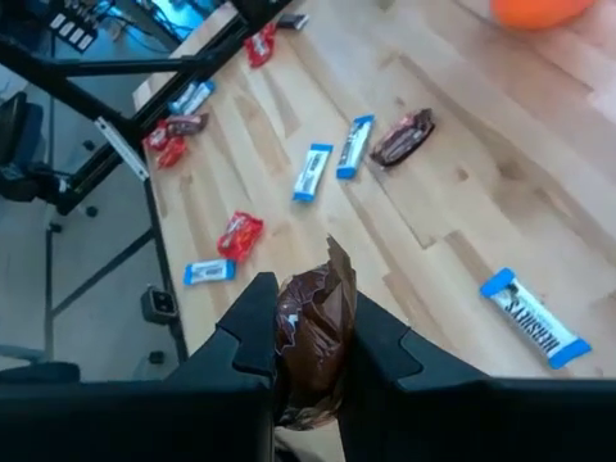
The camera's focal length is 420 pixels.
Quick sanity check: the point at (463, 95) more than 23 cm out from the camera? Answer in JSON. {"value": true}
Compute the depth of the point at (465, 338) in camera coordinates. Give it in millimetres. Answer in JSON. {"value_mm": 430}
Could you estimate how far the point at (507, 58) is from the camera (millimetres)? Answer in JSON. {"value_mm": 511}
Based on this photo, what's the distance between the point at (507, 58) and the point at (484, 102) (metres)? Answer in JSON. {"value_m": 0.060}
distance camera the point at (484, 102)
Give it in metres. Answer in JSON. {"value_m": 0.507}
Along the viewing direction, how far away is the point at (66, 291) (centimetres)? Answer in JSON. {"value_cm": 241.5}
